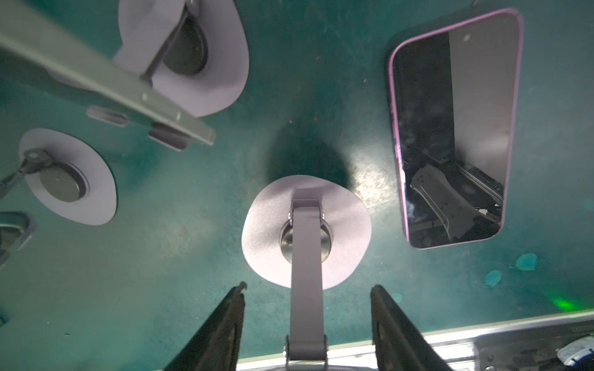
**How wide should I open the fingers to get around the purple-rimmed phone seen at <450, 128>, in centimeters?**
7.9 cm

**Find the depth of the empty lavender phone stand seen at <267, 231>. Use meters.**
0.133 m

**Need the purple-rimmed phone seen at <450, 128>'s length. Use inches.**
5.8 in

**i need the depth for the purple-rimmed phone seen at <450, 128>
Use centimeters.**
14.0 cm

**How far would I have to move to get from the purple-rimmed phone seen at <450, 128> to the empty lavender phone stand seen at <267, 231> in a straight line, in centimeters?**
13.8 cm

